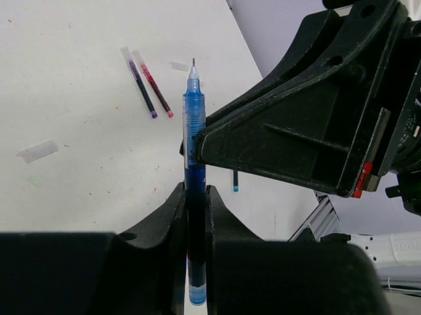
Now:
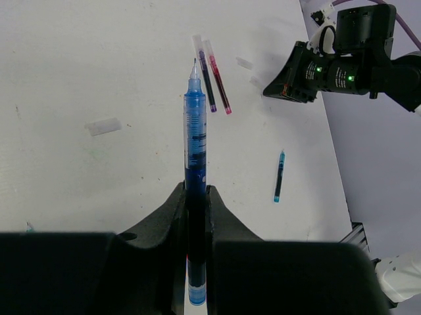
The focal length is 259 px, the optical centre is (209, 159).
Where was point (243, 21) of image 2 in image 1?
[170, 27]
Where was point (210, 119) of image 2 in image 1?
[154, 125]
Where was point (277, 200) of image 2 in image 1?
[236, 190]
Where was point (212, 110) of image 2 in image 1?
[153, 116]
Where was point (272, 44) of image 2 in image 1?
[204, 44]
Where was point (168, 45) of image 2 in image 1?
[95, 62]
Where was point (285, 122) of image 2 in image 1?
hidden
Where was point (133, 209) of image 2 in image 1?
[86, 226]
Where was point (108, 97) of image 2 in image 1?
[38, 122]
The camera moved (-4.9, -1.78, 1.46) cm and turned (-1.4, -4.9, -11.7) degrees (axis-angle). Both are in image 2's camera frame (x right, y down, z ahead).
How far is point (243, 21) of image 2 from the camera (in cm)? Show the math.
Same point in image 1: (170, 27)
Lens distortion: small
Without the rotation = (170, 27) rotated by (1.4, 4.9, 11.7) degrees = (220, 17)
Parallax in x = 220 − 243 = -23 px
Pixels from centre = 220 − 209 = 11 px
Depth = (focal length × move right − pixels from centre × move ahead) ÷ parallax = (259 × (-4.9) − 11 × 1.46) ÷ (-23) = (-1269.1 − 16.06) ÷ (-23) = -1285.16 ÷ (-23) = 55.9 cm
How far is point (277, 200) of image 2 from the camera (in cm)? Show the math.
Same point in image 1: (236, 190)
Lens distortion: small
Without the rotation = (236, 190) rotated by (1.4, 4.9, 11.7) degrees = (252, 191)
Parallax in x = 252 − 277 = -25 px
Pixels from centre = 252 − 209 = 43 px
Depth = (focal length × move right − pixels from centre × move ahead) ÷ parallax = (259 × (-4.9) − 43 × 1.46) ÷ (-25) = (-1269.1 − 62.78) ÷ (-25) = -1331.88 ÷ (-25) = 53.3 cm
